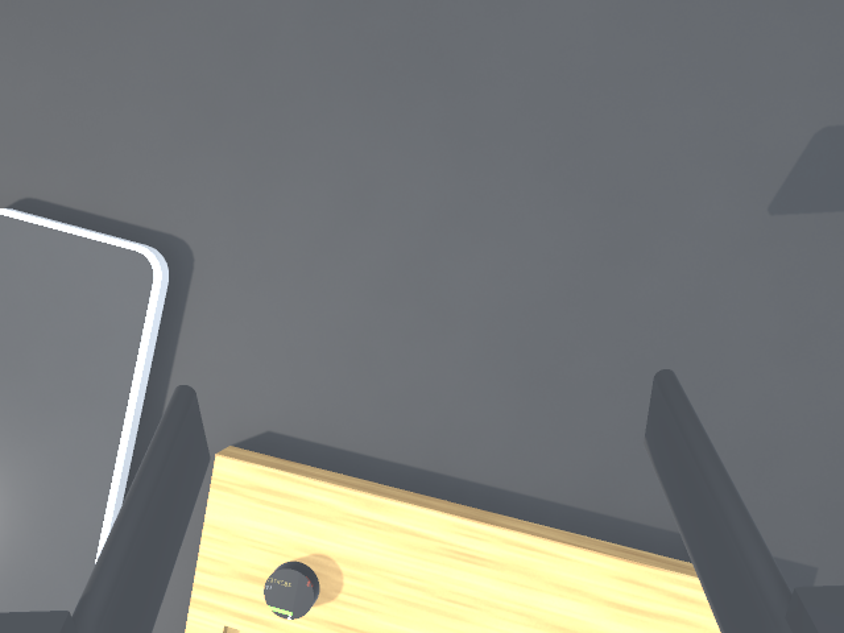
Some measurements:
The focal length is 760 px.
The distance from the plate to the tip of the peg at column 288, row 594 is 0.6 centimeters.
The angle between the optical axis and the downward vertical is 11°.
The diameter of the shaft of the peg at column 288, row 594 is 1.7 centimeters.
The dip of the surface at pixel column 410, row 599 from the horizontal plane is 0°.
